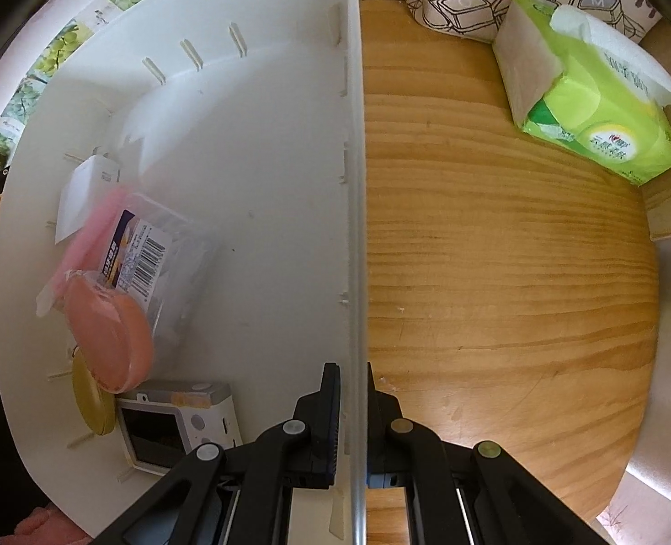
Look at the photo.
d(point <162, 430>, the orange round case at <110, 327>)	0.071 meters
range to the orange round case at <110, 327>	0.098 meters
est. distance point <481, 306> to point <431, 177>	0.078 meters
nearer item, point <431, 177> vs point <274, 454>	point <274, 454>
